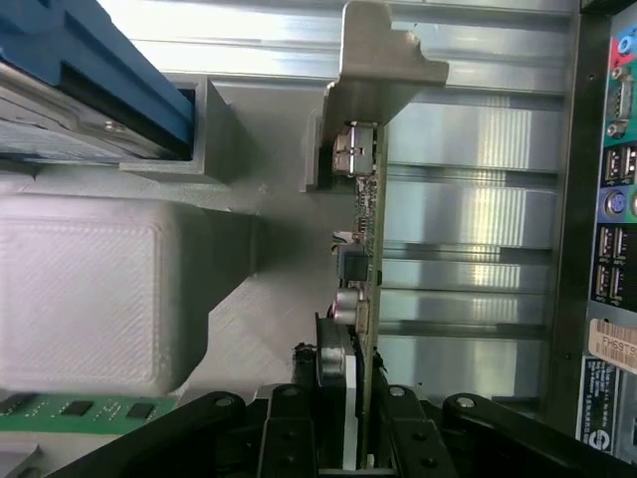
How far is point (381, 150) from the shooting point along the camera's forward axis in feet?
0.360

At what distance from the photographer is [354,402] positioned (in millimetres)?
113

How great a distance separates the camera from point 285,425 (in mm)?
87

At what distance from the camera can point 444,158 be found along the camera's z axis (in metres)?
0.198

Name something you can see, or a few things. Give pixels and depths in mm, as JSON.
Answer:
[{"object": "gpu", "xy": [365, 249], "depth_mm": 128}]

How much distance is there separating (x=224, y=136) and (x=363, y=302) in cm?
10.0

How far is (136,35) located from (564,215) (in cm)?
22.6

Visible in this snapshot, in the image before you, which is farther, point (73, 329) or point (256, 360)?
point (256, 360)

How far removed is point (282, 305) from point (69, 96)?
0.133 m

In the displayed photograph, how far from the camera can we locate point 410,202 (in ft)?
0.653

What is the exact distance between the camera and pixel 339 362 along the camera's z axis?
11.9 cm

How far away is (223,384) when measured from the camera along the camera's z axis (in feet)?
0.644

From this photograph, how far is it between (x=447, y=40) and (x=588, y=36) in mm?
62

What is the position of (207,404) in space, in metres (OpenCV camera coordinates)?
(-0.028, 0.041, 0.099)

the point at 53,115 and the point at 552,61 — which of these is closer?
the point at 53,115

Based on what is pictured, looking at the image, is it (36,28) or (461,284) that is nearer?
(36,28)

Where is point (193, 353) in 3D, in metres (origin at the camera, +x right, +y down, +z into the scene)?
(-0.019, 0.017, 0.060)

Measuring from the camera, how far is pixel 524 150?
19.8 cm
